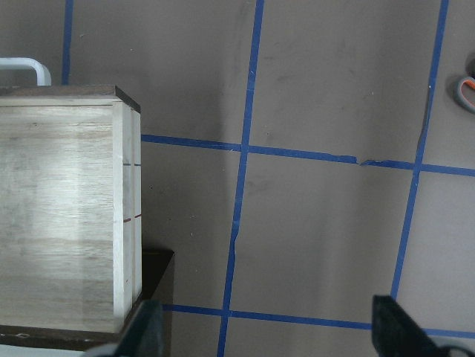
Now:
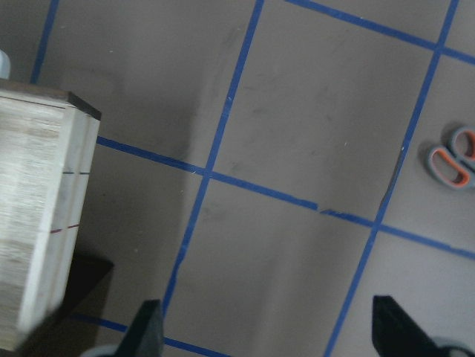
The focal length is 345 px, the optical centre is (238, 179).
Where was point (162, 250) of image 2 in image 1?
[216, 230]
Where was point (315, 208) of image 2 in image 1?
[355, 161]
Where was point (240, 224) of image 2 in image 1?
[284, 191]
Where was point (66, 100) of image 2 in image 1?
[114, 95]
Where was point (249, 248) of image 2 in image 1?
[298, 212]
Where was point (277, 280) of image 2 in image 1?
[330, 237]
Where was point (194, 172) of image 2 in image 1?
[232, 150]
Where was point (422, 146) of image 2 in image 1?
[449, 80]
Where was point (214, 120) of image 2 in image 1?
[241, 95]
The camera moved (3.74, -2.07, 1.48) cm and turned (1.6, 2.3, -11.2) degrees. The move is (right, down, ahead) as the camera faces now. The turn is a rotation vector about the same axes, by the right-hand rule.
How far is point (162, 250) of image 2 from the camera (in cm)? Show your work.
Same point in image 1: (216, 230)
Lens distortion: small
With the camera's turn undone = (216, 230) rotated by (-1.6, -2.3, 11.2) degrees = (191, 233)
Parallax in x = 191 − 162 = 29 px
Pixels from centre = 191 − 238 = -47 px
Depth = (focal length × move right − pixels from centre × move ahead) ÷ parallax = (345 × 3.74 − (-47) × 1.48) ÷ 29 = (1290.3 − (-69.56)) ÷ 29 = 1359.86 ÷ 29 = 46.9 cm
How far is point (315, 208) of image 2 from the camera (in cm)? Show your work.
Same point in image 1: (355, 161)
Lens distortion: small
With the camera's turn undone = (355, 161) rotated by (-1.6, -2.3, 11.2) degrees = (340, 192)
Parallax in x = 340 − 315 = 25 px
Pixels from centre = 340 − 238 = 102 px
Depth = (focal length × move right − pixels from centre × move ahead) ÷ parallax = (345 × 3.74 − 102 × 1.48) ÷ 25 = (1290.3 − 150.96) ÷ 25 = 1139.34 ÷ 25 = 45.6 cm
